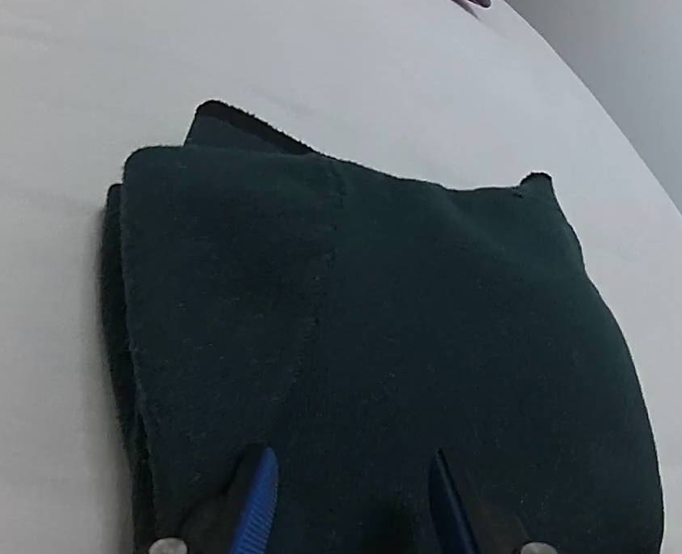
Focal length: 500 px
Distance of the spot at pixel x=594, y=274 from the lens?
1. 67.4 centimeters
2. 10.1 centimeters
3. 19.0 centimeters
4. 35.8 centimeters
4
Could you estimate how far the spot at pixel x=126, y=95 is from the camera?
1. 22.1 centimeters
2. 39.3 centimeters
1
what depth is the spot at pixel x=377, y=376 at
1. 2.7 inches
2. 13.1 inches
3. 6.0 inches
3
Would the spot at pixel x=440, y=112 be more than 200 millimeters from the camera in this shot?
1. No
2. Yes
2
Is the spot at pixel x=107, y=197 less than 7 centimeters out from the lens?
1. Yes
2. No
2
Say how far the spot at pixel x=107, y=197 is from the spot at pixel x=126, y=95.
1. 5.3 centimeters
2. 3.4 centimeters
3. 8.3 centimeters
3
